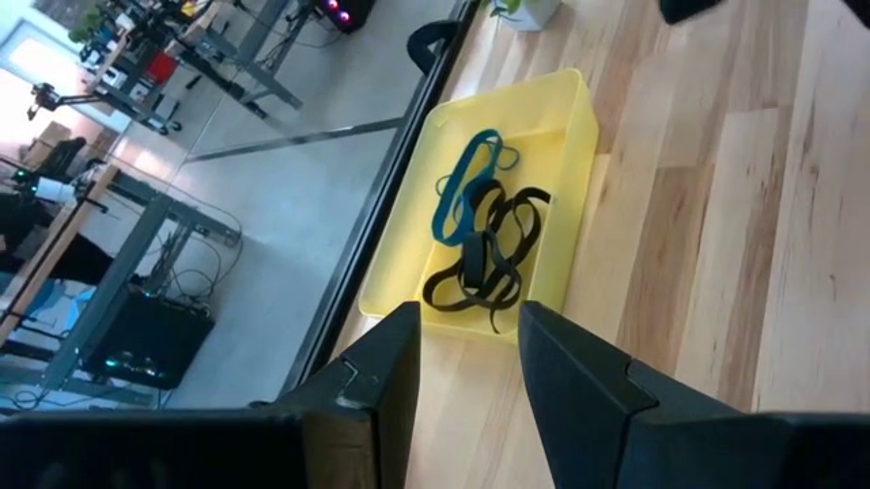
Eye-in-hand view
The gap between the jaw tips and the shallow translucent yellow plastic bin seen at (538, 110) is about 39.6 cm.
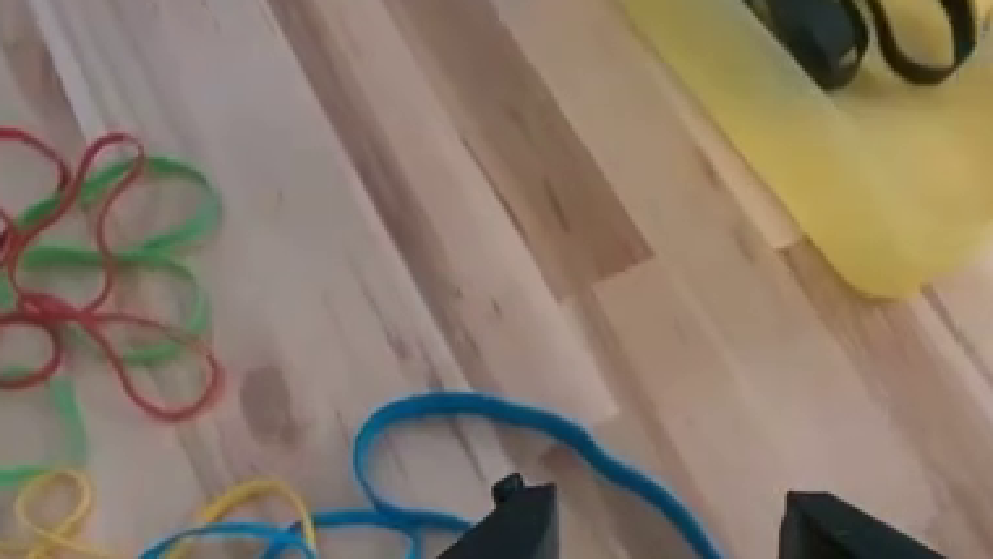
The gap between the jaw tips and the shallow translucent yellow plastic bin seen at (923, 173) is about 29.5 cm.
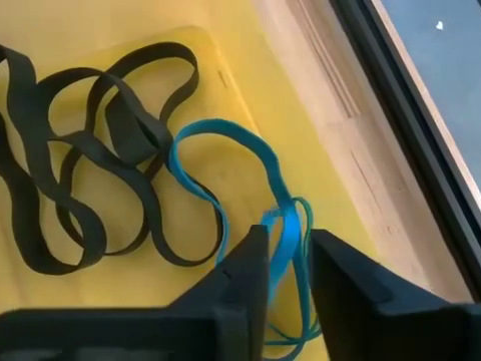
The gap between the jaw tips and the shallow translucent yellow plastic bin seen at (68, 33) is about 21.8 cm.
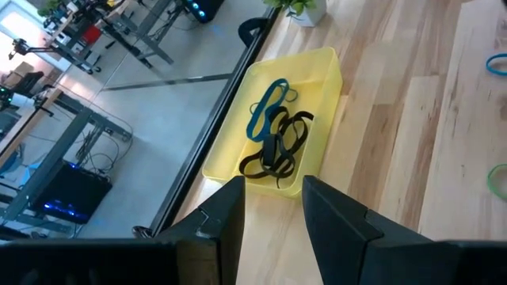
The gap between the jaw tips and the shallow translucent yellow plastic bin seen at (309, 68) is about 41.2 cm.
